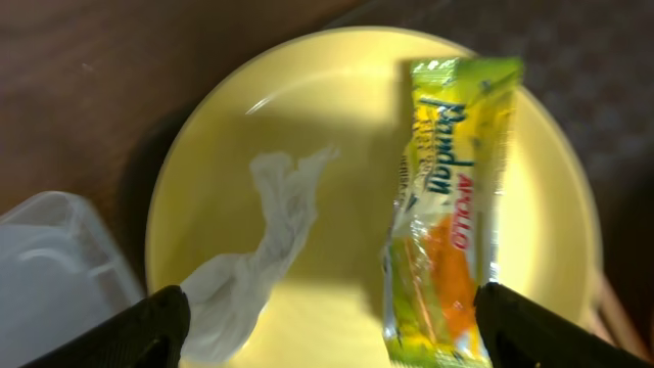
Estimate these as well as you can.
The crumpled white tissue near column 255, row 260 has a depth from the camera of 6 inches.
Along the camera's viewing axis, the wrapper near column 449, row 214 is 5 inches out.
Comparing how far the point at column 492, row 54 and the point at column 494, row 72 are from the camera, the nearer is the point at column 494, row 72.
